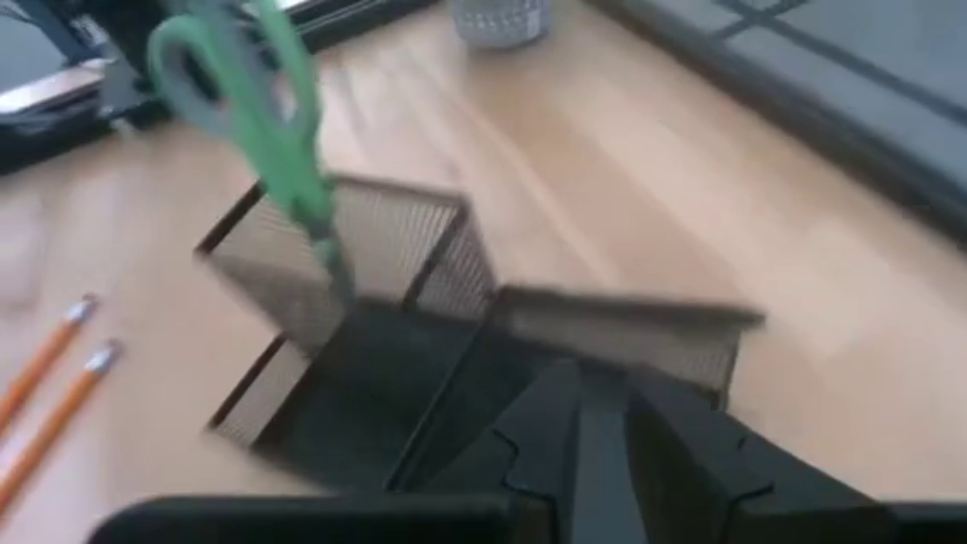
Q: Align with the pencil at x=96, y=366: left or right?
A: Left.
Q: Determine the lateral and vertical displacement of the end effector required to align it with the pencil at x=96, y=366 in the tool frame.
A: 28.9 cm left, 9.8 cm down.
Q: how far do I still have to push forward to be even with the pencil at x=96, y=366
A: 20.5 cm.
